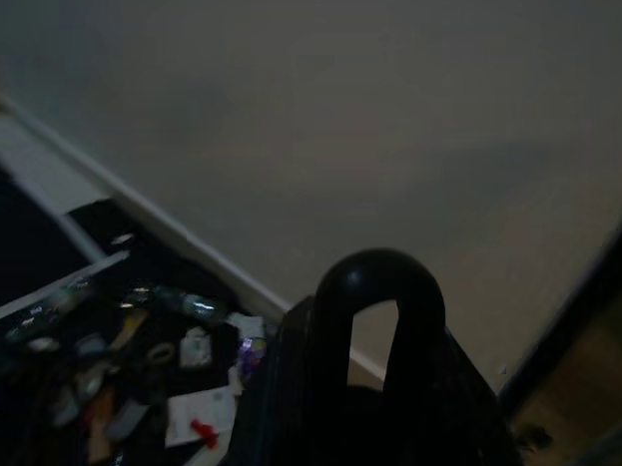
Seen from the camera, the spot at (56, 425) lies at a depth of 74.8 centimeters.
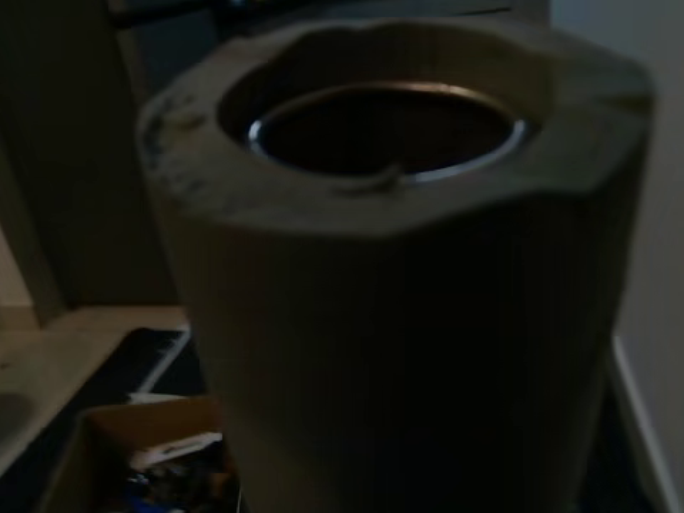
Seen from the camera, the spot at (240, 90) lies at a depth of 8.1 centimeters.
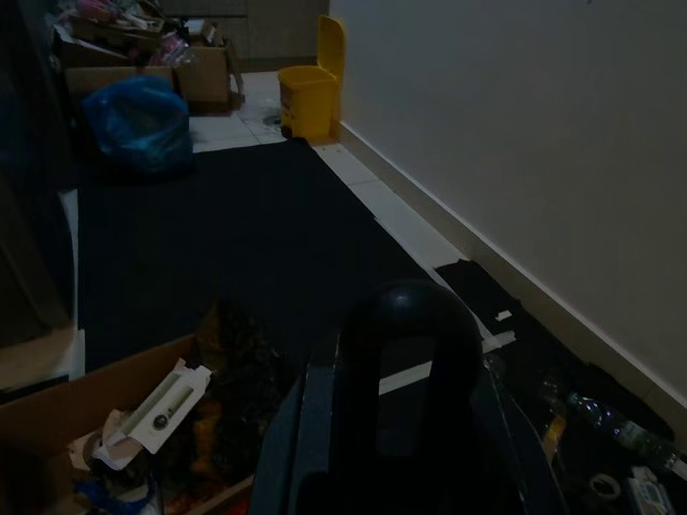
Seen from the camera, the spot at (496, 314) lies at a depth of 114.2 centimeters.
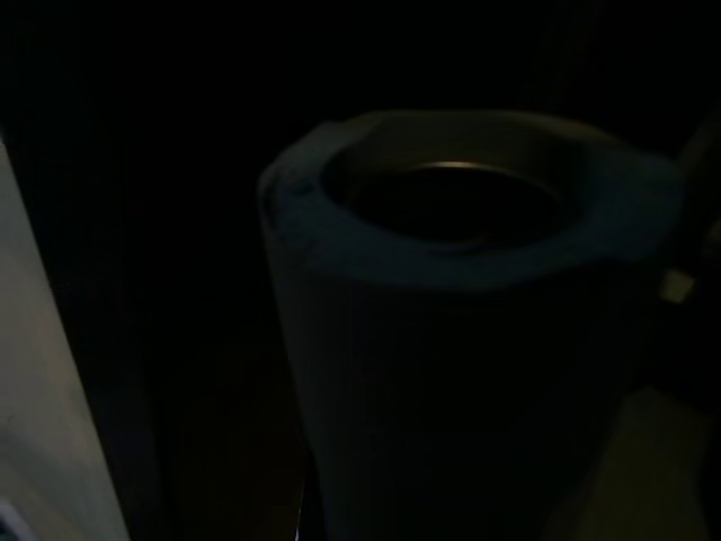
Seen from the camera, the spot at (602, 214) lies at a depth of 5.9 centimeters.
